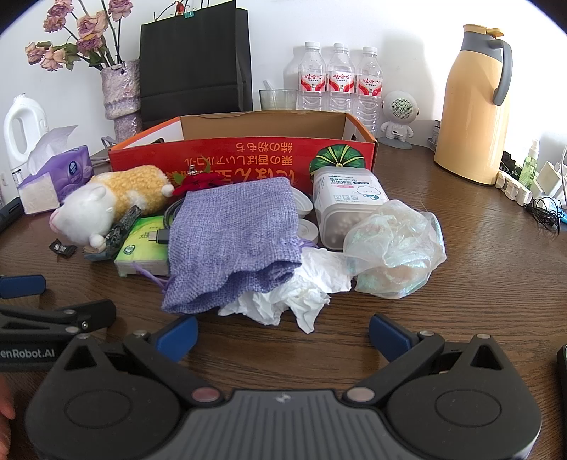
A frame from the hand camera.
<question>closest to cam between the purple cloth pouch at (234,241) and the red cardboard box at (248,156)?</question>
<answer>Looks like the purple cloth pouch.</answer>
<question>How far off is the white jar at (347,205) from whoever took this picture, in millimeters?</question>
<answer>About 195 mm from the camera.</answer>
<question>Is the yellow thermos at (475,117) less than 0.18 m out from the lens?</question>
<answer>no</answer>
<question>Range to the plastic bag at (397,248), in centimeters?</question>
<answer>I'd say 14.2 cm.</answer>
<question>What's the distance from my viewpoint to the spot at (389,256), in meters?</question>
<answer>It's roughly 0.142 m from the lens.</answer>
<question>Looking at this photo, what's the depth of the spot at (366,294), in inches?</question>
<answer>Around 7.1 in.</answer>
